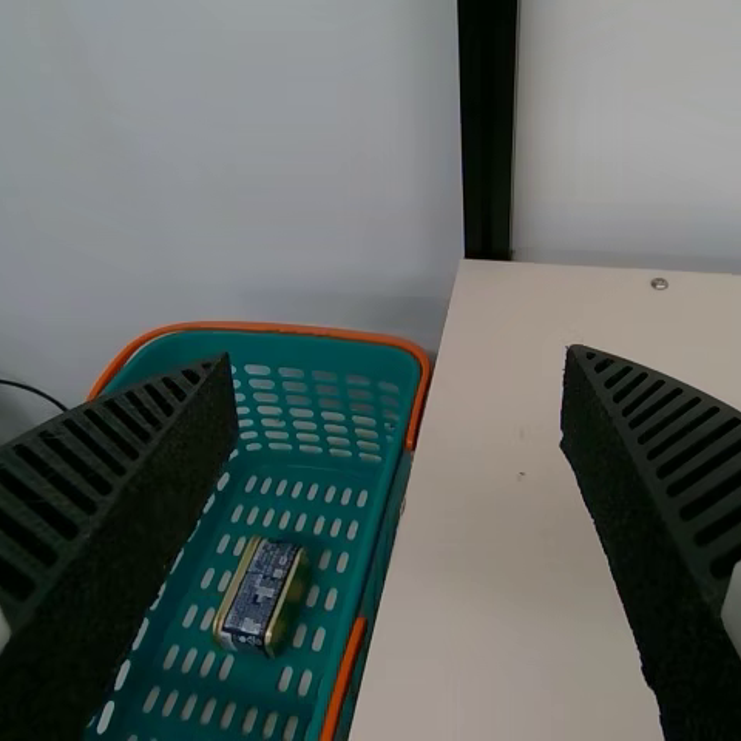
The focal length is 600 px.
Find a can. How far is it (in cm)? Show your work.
Location: (263, 593)
Edges: (233, 583), (299, 613)
Apparent size = sqrt((299 - 233)^2 + (613 - 583)^2) = 72 px
Real size: about 6.9 cm
Distance = focal length * real size / apparent size = 600 * 6.9 / 72 = 57.5 cm
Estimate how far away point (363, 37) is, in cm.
49.4
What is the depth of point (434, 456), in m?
0.406
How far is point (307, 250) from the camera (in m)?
0.643
